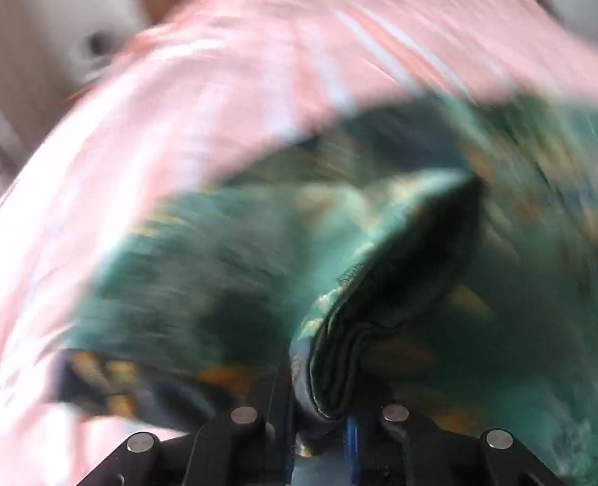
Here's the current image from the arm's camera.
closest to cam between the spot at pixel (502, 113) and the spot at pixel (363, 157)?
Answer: The spot at pixel (363, 157)
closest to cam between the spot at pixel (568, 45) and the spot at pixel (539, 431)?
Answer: The spot at pixel (539, 431)
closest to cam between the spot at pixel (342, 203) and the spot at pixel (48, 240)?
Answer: The spot at pixel (342, 203)
